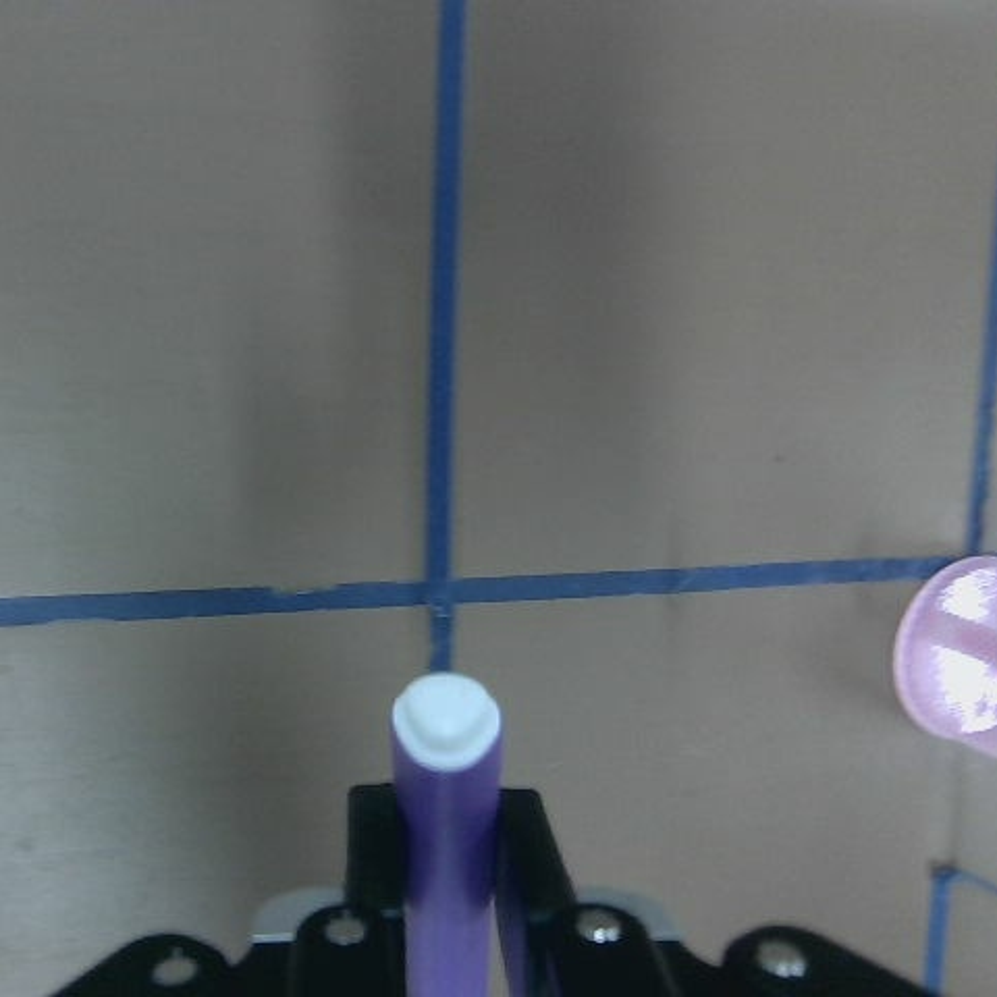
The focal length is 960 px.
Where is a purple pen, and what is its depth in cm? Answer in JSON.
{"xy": [443, 717], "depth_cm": 13.4}
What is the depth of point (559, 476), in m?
0.375
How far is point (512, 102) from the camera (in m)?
0.354
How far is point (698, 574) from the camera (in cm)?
39.3
